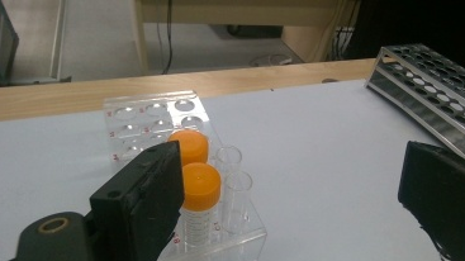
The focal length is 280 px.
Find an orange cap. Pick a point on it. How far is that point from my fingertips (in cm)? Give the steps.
Where the fingertips would meet: pixel (287, 157), depth ~ 11.2 cm
Orange cap: pixel (200, 174), depth ~ 12.4 cm
Ahead = object depth - fingertip depth = 12.4 - 11.2 = 1.2 cm
Right of the fingertips ~ -3.8 cm
Down from the fingertips ~ 0.8 cm
Straight-line distance = sqrt(ahead**2 + right**2 + down**2) = sqrt(1.2**2 + (-3.8)**2 + 0.8**2) = 4.1 cm
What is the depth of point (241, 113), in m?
0.364
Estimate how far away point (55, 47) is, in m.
1.631
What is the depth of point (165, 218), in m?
0.081
